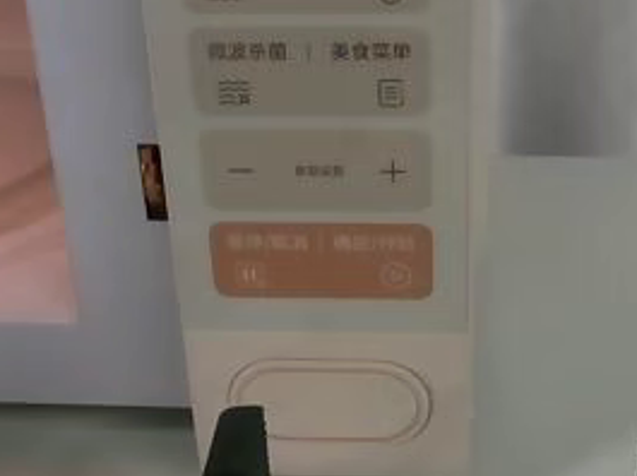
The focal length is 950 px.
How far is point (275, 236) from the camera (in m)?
0.247
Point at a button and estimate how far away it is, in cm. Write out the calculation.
Position in the image: (332, 402)
Opposite edges: (229, 400), (431, 400)
Apparent span = 431 - 229 = 202 px
Real span ≈ 5.7 cm
Depth = focal length · real span / apparent span = 950 · 5.7 / 202 = 26.8 cm
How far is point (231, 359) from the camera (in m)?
0.263
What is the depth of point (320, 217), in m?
0.244
